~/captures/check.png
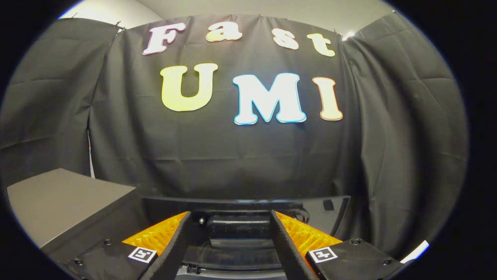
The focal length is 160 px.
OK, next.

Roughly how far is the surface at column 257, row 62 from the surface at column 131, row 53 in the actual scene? About 826 mm
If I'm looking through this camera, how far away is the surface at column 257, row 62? About 797 mm
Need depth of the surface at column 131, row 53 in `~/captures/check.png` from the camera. About 704 mm
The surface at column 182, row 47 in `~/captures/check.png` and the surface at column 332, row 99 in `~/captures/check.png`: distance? About 962 mm
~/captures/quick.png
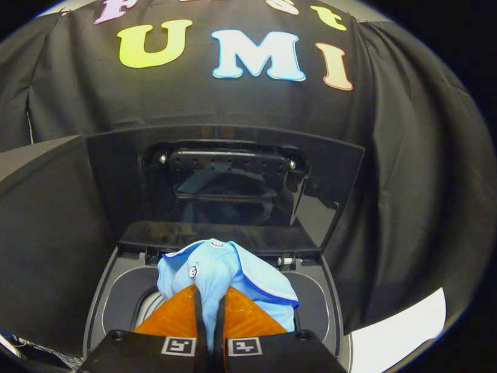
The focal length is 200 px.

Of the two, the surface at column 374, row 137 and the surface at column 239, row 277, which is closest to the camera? The surface at column 239, row 277
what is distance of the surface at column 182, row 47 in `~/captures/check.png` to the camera About 800 mm
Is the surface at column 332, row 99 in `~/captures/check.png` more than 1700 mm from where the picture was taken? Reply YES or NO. NO
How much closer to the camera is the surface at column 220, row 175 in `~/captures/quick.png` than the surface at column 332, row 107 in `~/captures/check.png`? 583 mm
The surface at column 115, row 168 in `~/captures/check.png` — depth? About 686 mm
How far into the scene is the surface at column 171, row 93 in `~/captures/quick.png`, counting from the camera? About 653 mm
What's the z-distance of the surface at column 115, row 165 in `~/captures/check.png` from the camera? About 690 mm
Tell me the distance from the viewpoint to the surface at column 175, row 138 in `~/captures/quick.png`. About 195 mm
